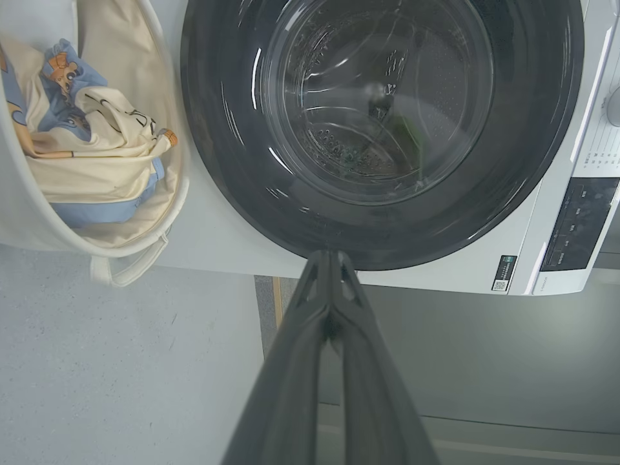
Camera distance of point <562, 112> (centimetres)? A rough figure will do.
About 35 centimetres
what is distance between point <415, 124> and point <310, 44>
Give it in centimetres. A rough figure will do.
About 19 centimetres
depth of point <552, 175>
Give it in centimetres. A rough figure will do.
About 41 centimetres
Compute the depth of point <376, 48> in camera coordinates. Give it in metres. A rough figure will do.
About 0.42 metres
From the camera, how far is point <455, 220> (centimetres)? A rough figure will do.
About 44 centimetres
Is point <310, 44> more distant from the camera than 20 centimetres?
Yes
